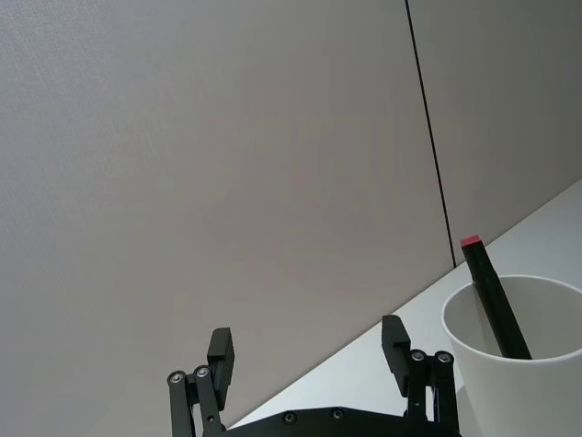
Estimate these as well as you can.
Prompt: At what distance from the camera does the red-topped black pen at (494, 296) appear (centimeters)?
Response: About 24.9 cm.

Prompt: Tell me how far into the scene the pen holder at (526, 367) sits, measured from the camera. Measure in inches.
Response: 7.7 in from the camera.

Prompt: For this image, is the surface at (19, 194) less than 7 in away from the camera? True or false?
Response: False

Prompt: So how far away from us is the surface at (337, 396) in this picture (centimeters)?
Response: Estimated at 36.3 cm.

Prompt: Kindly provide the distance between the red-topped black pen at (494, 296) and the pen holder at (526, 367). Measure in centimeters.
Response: Around 6.1 cm.

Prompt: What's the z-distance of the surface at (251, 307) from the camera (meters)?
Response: The camera is 0.359 m from the surface at (251, 307).

